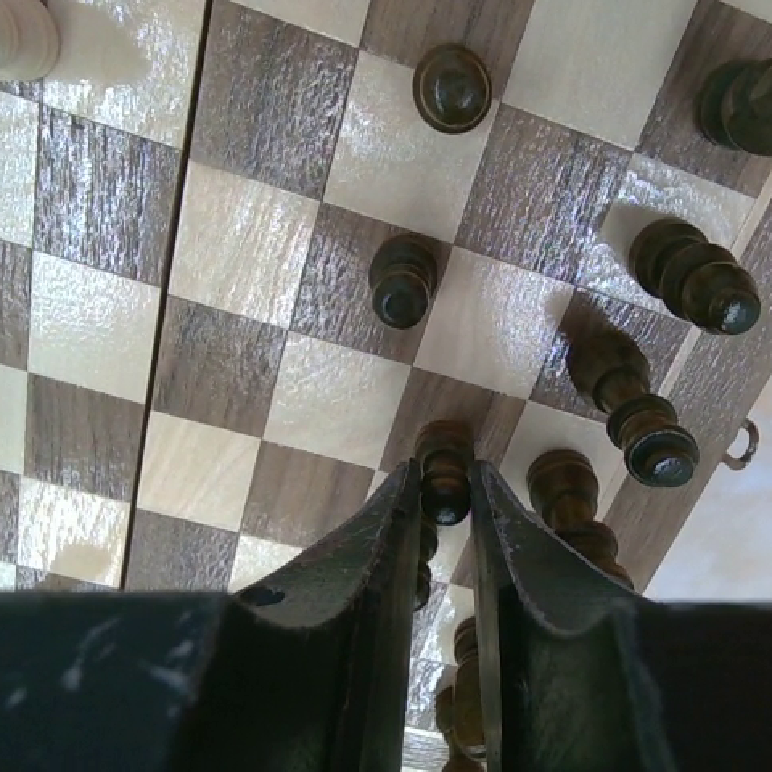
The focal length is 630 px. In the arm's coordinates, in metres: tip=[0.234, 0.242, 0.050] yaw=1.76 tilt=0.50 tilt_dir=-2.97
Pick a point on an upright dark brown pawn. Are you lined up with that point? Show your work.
Upright dark brown pawn: pixel (447, 467)
Going straight down, the gripper lands at: (445, 476)
Gap right in the picture ≈ 0.001 m
Gap up in the picture ≈ 0.004 m
Picture right, in the arm's axes = (cos(yaw), sin(yaw)) = (cos(1.76), sin(1.76)) = (-0.188, 0.982)
Picture up, in the arm's axes = (-sin(yaw), cos(yaw)) = (-0.982, -0.188)
Move = gap right · picture right + gap up · picture up = 0.001 · (-0.188, 0.982) + 0.004 · (-0.982, -0.188) = (-0.004, 0.000) m
New position = tip + move = (0.234, 0.242) + (-0.004, 0.000) = (0.230, 0.242) m
Distance to move = √((-0.004)² + 0.000²) = 0.004 m
Lined up (within 0.02 m)? 0.004 < 0.02, so yes
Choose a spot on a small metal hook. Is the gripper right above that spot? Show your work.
Small metal hook: pixel (739, 447)
Going straight down, the gripper lands at: (445, 476)
Gap right in the picture ≈ 0.082 m
Gap up in the picture ≈ -0.006 m (as if seen from straight overhead; perspective puts the point's pixel above the landing spot)
Picture right, in the arm's axes = (cos(yaw), sin(yaw)) = (cos(1.76), sin(1.76)) = (-0.188, 0.982)
Picture up, in the arm's axes = (-sin(yaw), cos(yaw)) = (-0.982, -0.188)
Move = gap right · picture right + gap up · picture up = 0.082 · (-0.188, 0.982) + (-0.006) · (-0.982, -0.188) = (-0.010, 0.082) m
New position = tip + move = (0.234, 0.242) + (-0.010, 0.082) = (0.224, 0.324) m
Distance to move = √((-0.010)² + 0.082²) = 0.083 m
Lined up (within 0.02 m)? 0.083 ≥ 0.02, so no
